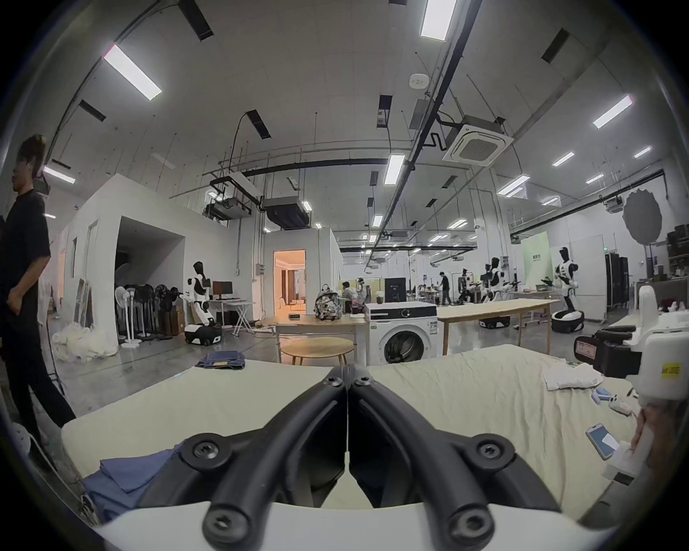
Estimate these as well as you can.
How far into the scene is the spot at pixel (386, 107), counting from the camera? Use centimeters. Roughly 386.6 centimeters.
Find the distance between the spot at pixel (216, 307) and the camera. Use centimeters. Around 490.6 centimeters.
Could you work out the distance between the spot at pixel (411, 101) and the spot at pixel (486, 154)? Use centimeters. That's roughly 237.5 centimeters.
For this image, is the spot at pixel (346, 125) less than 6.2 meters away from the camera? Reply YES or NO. YES
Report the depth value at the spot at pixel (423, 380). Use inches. That's 32.7 inches.
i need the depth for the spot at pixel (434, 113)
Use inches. Estimated at 92.3 inches.
